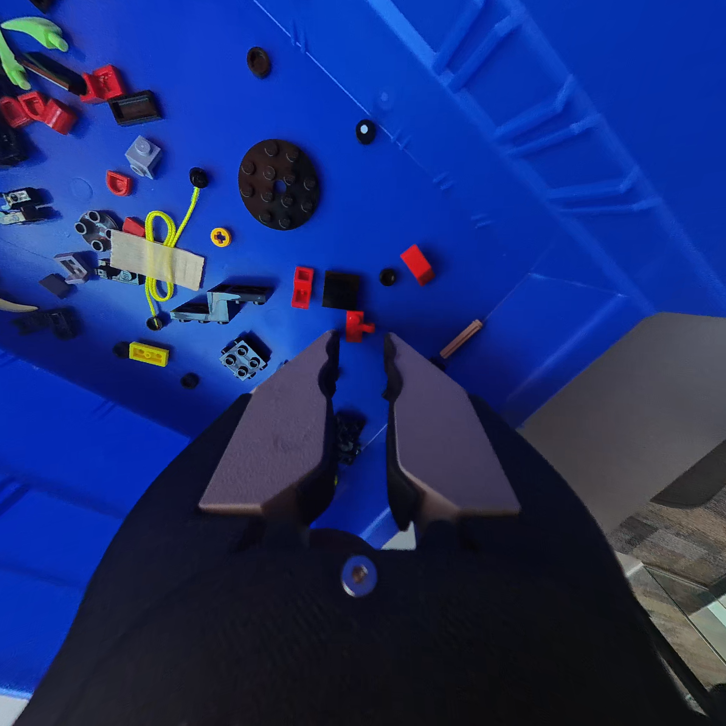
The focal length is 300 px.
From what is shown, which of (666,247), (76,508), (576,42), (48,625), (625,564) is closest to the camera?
(576,42)

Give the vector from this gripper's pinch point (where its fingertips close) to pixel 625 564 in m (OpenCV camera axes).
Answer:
(1.313, 1.020, 1.368)

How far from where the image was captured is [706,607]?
1.65 metres

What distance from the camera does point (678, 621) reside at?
64.26 inches

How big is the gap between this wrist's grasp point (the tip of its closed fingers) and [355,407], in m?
0.05

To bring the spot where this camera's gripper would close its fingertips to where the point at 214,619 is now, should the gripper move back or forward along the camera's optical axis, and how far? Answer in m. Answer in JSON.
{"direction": "back", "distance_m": 0.107}

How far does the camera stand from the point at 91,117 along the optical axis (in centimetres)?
11.3

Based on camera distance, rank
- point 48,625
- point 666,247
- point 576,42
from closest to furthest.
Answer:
1. point 576,42
2. point 666,247
3. point 48,625

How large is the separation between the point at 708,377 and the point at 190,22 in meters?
0.30

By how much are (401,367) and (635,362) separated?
16.0 centimetres

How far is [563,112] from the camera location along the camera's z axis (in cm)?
6.4

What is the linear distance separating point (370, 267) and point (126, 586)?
129 mm

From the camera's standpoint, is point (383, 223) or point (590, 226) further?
point (383, 223)

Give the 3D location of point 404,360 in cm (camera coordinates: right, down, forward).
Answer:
(1.5, -0.1, 10.9)

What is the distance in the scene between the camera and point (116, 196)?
0.405ft

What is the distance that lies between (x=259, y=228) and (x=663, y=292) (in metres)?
0.15

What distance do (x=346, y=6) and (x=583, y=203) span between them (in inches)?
3.15

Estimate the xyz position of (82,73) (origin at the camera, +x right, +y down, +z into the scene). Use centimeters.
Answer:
(-9.9, -10.2, 10.8)

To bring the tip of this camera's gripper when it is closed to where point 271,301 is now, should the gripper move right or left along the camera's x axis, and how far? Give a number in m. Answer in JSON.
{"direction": "left", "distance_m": 0.043}

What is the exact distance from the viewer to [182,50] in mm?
107

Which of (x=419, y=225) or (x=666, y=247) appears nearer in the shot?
(x=666, y=247)

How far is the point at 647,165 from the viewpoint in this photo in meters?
0.06

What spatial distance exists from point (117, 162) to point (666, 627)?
278.7cm

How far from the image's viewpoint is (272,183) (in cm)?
12.3

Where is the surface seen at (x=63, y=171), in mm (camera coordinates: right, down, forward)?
(-117, -75, 119)

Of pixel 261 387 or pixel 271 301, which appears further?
pixel 271 301

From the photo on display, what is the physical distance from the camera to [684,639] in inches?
67.11
